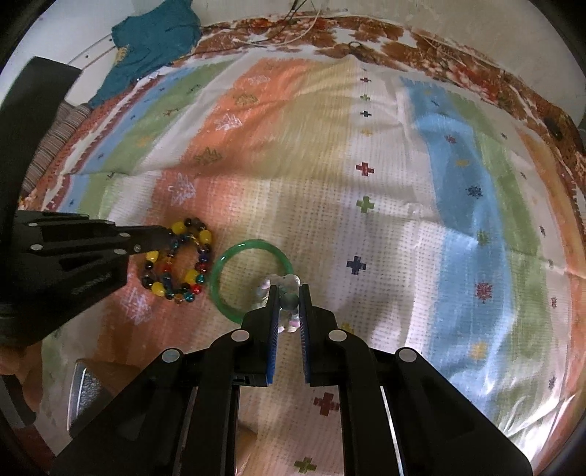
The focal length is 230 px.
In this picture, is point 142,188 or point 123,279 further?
point 142,188

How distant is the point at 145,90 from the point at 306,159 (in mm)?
536

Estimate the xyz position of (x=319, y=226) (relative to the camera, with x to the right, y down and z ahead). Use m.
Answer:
(0.024, -0.012, 0.200)

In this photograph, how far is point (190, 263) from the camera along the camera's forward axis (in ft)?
0.646

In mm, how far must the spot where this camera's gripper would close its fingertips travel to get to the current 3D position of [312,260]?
66

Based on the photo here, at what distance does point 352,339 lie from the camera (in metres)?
0.075

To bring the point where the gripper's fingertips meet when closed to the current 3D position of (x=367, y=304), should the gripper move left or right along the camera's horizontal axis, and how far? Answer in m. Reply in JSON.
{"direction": "right", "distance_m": 0.059}

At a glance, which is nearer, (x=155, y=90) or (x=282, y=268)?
(x=282, y=268)

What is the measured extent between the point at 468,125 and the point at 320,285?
1.289 feet

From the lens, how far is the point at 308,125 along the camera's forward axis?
264mm

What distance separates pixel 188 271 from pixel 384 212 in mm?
189

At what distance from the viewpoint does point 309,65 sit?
0.359 metres

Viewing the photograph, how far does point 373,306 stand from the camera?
0.166m

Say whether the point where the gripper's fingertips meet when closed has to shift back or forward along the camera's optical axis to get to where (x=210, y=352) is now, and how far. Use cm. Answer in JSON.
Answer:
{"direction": "back", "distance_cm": 6.2}

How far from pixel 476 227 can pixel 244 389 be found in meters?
0.272

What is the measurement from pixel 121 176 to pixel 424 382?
35.4 centimetres

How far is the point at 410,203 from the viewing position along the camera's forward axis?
19.4 cm

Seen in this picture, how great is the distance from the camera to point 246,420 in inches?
5.28

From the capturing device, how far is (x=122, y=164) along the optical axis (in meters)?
0.265

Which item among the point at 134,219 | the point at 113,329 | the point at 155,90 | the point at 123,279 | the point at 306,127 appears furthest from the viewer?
the point at 155,90

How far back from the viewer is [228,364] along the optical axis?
0.063 meters

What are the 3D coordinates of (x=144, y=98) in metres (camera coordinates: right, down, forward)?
(-0.359, -0.343, 0.377)

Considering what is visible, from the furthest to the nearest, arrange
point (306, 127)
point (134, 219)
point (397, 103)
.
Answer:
point (397, 103)
point (306, 127)
point (134, 219)

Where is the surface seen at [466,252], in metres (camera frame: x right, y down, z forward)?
(0.174, 0.012, 0.176)

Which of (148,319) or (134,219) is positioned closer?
(148,319)

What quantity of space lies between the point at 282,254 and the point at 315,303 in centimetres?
4.9

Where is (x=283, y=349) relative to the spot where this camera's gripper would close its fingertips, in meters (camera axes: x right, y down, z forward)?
(-0.008, 0.049, 0.031)
